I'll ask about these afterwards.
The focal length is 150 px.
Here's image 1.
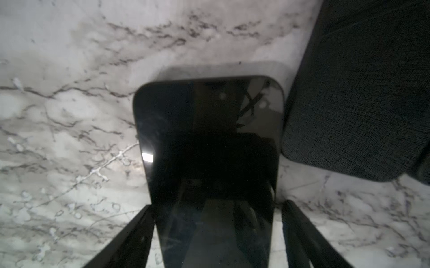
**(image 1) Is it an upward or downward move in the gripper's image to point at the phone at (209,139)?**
up

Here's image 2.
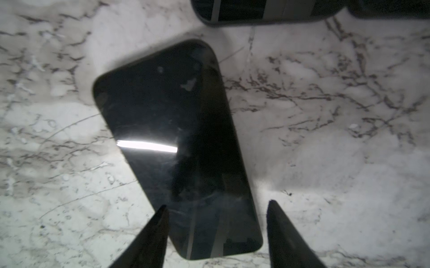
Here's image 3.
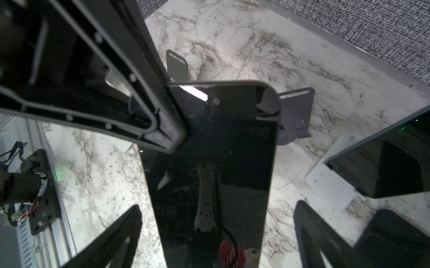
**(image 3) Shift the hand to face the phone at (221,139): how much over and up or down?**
right by 7 mm, then up by 50 mm

